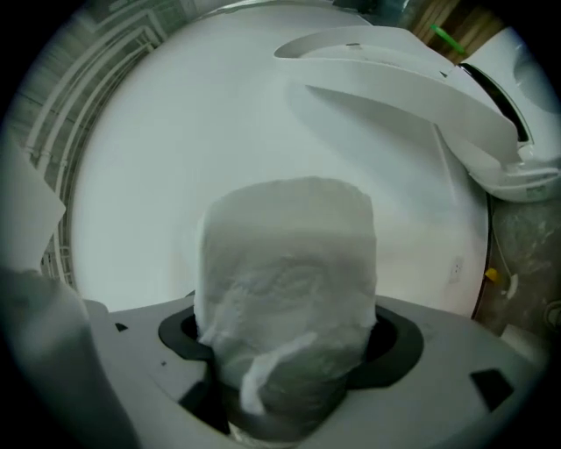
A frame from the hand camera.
> Pixel (x=301, y=138): less than 0.4 m from camera? Yes or no?
Yes
> Pixel (x=302, y=160): less than 0.3 m from camera? Yes or no?
Yes
> Pixel (x=386, y=211): less than 0.11 m from camera? Yes or no?
No
> Pixel (x=390, y=248): less than 0.1 m from camera? Yes or no?
No
